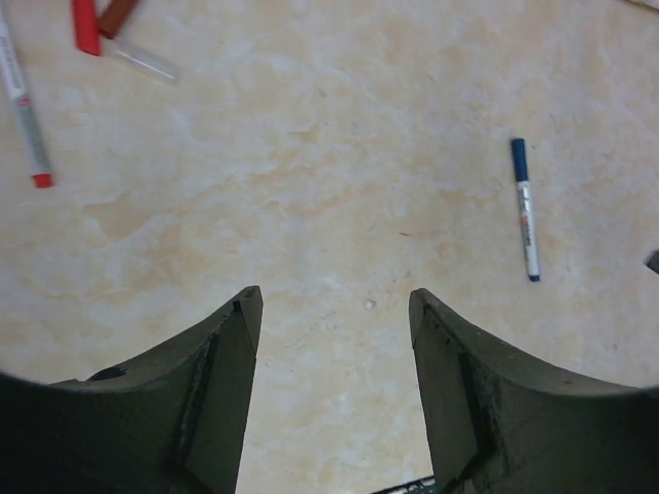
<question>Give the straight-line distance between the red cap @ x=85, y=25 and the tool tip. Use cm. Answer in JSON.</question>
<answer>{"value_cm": 24.7}</answer>
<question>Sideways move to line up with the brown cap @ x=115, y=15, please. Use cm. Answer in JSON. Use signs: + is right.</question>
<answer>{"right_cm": -14.4}</answer>
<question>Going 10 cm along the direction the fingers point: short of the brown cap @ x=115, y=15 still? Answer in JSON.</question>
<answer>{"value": true}</answer>
